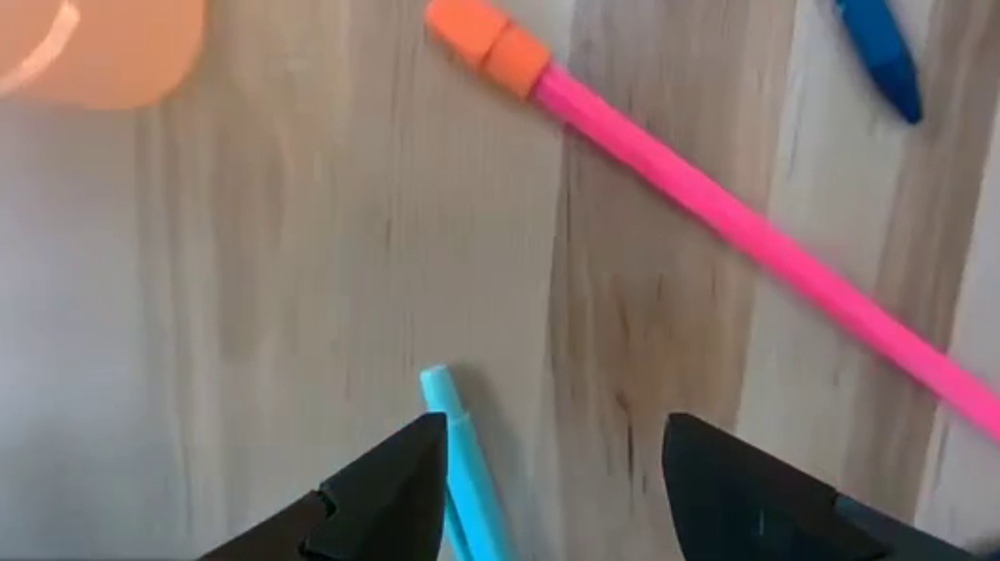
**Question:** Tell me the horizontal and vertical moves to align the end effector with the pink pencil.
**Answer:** 1cm to the left; 7cm up.

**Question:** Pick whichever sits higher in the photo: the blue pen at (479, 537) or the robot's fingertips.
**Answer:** The robot's fingertips.

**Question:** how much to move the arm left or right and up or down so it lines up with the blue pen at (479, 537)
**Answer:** 2cm to the left; 3cm down.

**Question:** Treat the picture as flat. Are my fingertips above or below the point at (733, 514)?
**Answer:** Above.

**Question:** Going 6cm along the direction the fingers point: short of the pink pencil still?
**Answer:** No.

